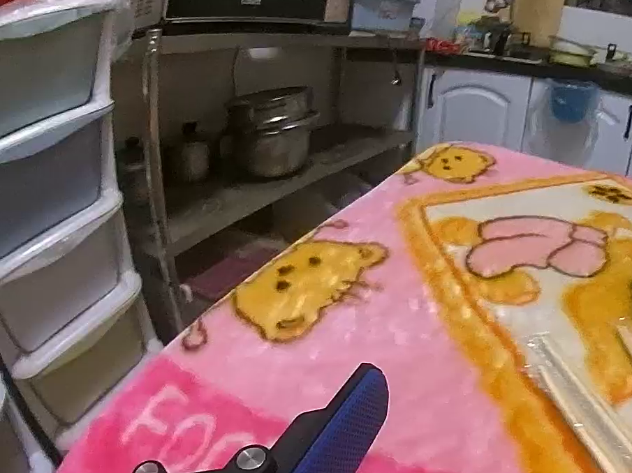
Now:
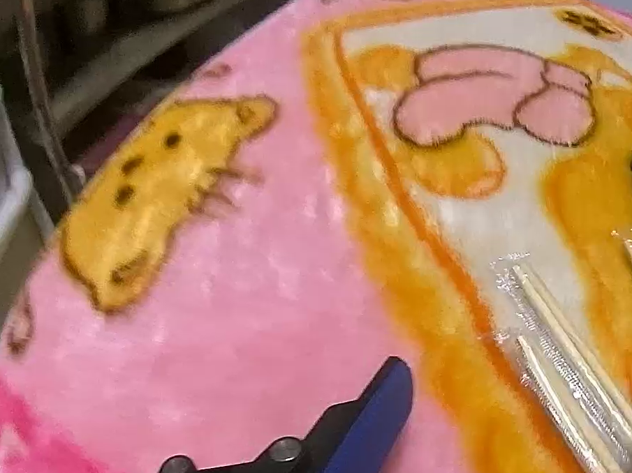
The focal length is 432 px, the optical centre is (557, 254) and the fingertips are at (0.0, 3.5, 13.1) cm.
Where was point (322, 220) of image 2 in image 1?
[422, 311]
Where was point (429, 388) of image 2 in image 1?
[483, 390]
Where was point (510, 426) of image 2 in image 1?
[530, 412]
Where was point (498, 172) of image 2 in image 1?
[535, 292]
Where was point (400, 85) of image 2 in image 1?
[469, 242]
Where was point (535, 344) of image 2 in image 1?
[550, 374]
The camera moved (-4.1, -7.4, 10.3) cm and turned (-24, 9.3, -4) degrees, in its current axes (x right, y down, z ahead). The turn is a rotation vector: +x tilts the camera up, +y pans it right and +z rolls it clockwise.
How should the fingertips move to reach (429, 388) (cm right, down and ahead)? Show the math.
Match in image 1: (483, 390)
Lens distortion: small
With the camera's turn undone = (483, 390) rotated by (24, -9.3, 4) degrees = (408, 198)
Parallax in y = 198 - 388 = -190 px
Pixels from centre = 198 - 254 = -56 px
Depth = (focal length * move down - pixels from centre * move ahead) / parallax = (432 * (-7.4) - (-56) * 10.3) / (-190) = (-3196.8 - (-576.8)) / (-190) = -2620 / (-190) = 13.8 cm
Right of the camera: about -4.4 cm
Down from the camera: about 4.6 cm
From the fingertips = (right, down, depth) - fingertips = (-4.4, 4.6, 13.8) - (0.0, 3.5, 13.1) = (-4.4, 1.1, 0.7) cm
If I closed now, would that point be between the fingertips? maybe
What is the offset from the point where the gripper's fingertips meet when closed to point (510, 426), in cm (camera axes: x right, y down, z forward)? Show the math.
Match in image 1: (530, 412)
Lens distortion: small
With the camera's turn undone = (530, 412) rotated by (24, -9.3, 4) degrees = (457, 221)
Parallax in y = 221 - 426 = -205 px
Pixels from centre = 221 - 254 = -33 px
Depth = (focal length * move down - pixels from centre * move ahead) / parallax = (432 * (-7.4) - (-33) * 10.3) / (-205) = (-3196.8 - (-339.9)) / (-205) = -2856.9 / (-205) = 13.9 cm
Right of the camera: about -1.6 cm
Down from the camera: about 6.0 cm
From the fingertips = (right, down, depth) - fingertips = (-1.6, 6.0, 13.9) - (0.0, 3.5, 13.1) = (-1.6, 2.5, 0.8) cm
If I closed now, would that point be between the fingertips? no
